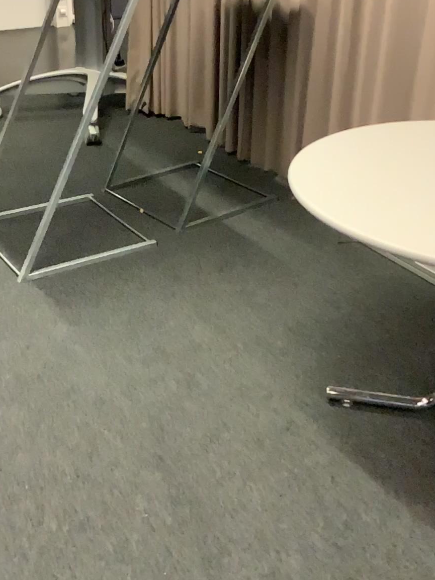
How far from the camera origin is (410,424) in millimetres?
2298

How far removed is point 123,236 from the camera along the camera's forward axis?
329 centimetres

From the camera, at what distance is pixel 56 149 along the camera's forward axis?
13.6 feet

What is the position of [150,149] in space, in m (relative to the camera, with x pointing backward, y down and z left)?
(-4.25, -0.75, 0.36)

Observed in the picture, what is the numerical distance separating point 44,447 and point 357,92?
1991mm

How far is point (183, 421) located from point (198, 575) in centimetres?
55

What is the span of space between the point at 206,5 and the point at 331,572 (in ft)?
10.2

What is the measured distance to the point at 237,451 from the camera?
219 centimetres

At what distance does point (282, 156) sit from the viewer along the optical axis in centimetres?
389

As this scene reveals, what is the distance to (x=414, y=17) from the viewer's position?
2.94m

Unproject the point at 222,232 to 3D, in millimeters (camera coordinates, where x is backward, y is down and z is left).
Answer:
(-3366, -243, -18)

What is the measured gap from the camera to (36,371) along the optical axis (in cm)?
247

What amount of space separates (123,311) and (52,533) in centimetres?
102

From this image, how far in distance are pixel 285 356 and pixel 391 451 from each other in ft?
1.67

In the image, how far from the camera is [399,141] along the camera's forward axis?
2225 mm

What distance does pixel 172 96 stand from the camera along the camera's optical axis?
172 inches

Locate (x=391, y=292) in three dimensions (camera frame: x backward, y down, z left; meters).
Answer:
(-2.94, 0.01, -0.63)
